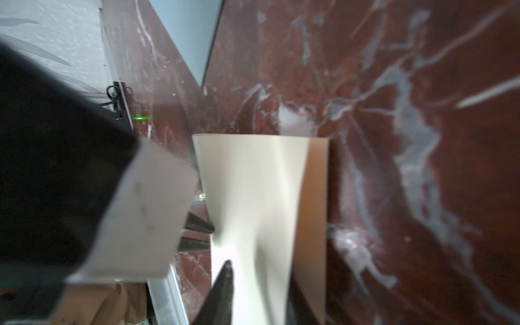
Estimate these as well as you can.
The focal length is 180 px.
Only counting the approach direction, the paper at (244,184) is forward of the fingertip plane by 1.1 in.
Centering the claw on the paper at (244,184) means moving it 0.2 in left and 1.2 in up.
